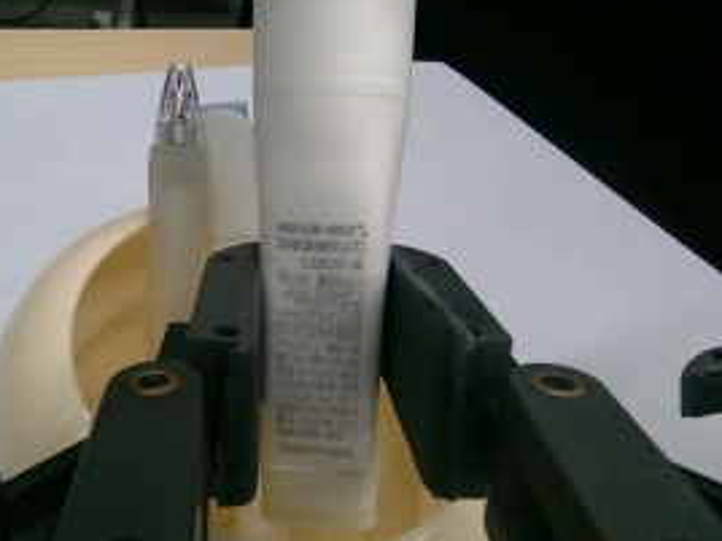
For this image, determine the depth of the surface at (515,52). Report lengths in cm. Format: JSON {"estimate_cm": 82.5}
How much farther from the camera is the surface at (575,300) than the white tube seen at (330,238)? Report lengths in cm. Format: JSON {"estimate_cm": 24.5}
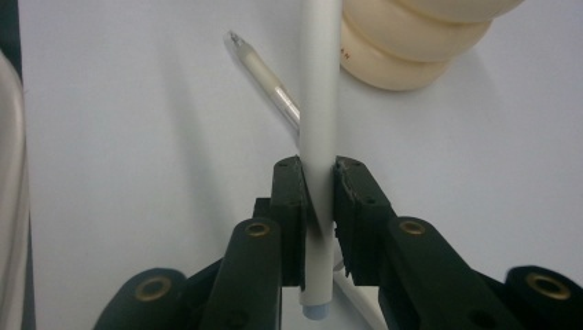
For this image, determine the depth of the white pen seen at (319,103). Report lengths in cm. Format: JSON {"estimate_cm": 8.1}
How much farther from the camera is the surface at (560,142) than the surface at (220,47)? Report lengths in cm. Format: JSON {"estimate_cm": 3.1}
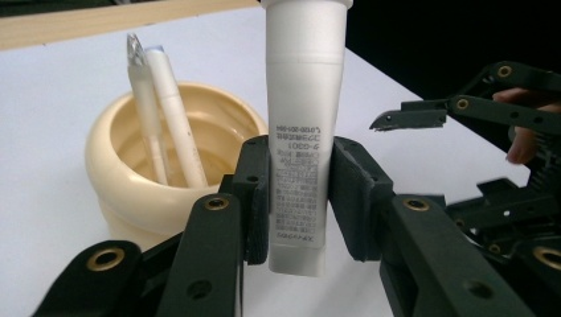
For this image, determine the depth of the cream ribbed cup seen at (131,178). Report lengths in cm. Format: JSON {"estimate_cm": 13.0}
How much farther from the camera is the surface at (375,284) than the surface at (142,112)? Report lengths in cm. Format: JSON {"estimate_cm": 7.5}
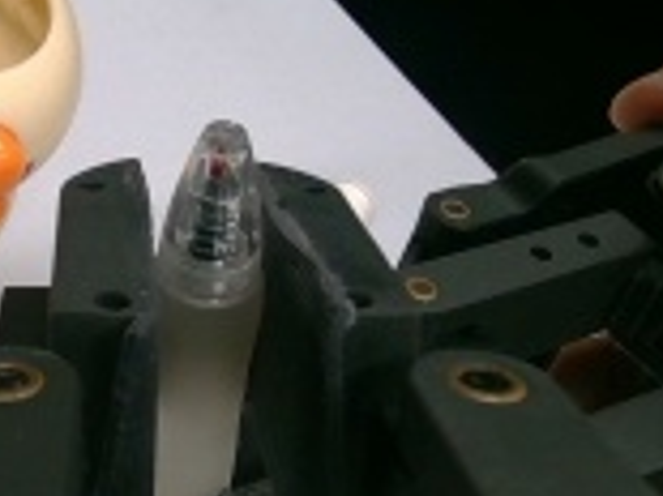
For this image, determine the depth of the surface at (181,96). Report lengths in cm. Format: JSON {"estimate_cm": 39.0}
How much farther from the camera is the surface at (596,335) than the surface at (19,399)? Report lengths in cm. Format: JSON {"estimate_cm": 11.5}
